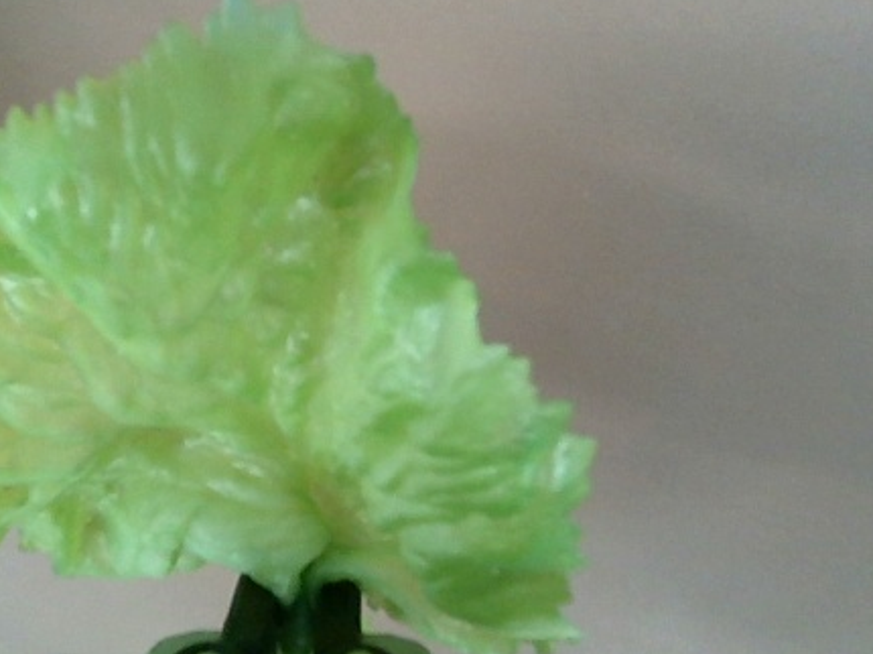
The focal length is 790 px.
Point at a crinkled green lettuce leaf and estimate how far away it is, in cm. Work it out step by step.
Position in the image: (157, 334)
Endpoints: (164, 574), (276, 6)
Size in pixels = sqrt((276 - 164)**2 + (574 - 6)**2) = 579 px
Actual size ~ 9.4 cm
Depth = focal length * actual size / size in pixels = 790 * 9.4 / 579 = 12.8 cm
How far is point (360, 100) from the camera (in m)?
0.118
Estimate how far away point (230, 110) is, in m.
0.119
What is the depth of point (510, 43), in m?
0.233
